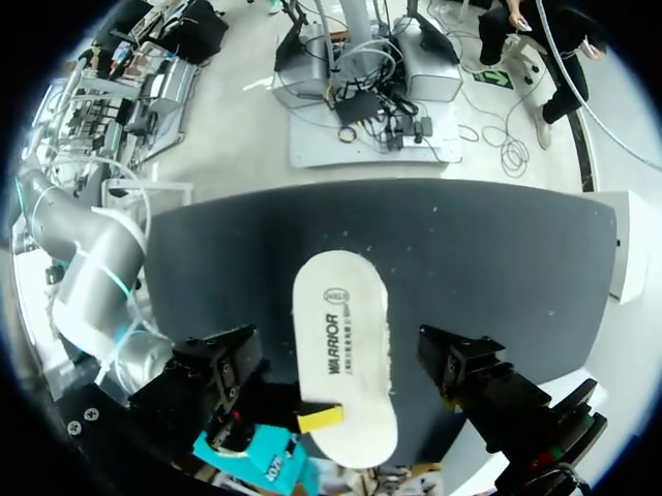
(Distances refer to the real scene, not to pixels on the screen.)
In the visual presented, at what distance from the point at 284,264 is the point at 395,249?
0.527ft

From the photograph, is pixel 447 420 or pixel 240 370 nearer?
pixel 240 370

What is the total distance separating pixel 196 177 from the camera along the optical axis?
3.892ft

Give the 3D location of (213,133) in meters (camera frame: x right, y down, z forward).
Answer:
(-0.810, -0.787, 1.109)

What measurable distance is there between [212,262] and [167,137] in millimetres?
1608

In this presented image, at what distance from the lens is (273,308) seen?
1.107ft

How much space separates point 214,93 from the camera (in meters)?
1.064

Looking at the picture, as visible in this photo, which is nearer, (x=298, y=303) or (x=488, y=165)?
(x=298, y=303)

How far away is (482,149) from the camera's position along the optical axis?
0.819 meters

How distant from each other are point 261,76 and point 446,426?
1.785 metres

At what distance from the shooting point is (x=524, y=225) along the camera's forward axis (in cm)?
23.4

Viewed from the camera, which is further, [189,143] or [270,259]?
[189,143]

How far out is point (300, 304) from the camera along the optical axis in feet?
0.502

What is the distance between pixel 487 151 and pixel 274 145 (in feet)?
3.644

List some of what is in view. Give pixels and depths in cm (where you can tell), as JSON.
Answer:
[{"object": "white insole", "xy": [342, 311], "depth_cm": 15.0}, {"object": "teal shoebox", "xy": [258, 455]}]

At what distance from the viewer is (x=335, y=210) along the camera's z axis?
0.957ft

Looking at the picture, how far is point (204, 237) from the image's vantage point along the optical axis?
35.0cm

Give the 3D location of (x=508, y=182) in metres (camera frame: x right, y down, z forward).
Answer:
(0.869, -0.363, 0.815)
